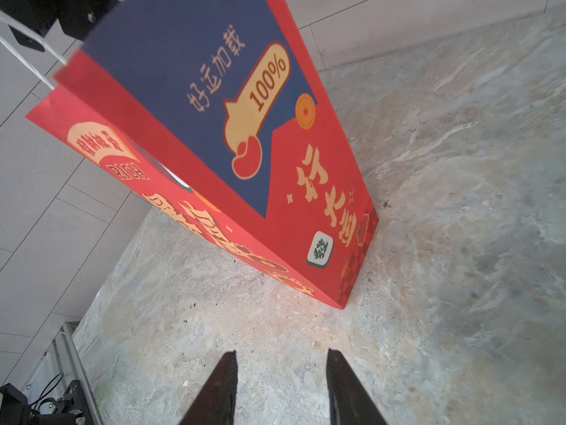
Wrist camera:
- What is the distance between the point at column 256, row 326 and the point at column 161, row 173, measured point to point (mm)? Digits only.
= 258
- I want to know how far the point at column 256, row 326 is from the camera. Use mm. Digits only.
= 309
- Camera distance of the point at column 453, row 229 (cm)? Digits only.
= 24.4
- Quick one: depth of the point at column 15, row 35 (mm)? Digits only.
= 178
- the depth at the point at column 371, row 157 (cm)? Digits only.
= 34.4
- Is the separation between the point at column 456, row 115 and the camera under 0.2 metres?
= no
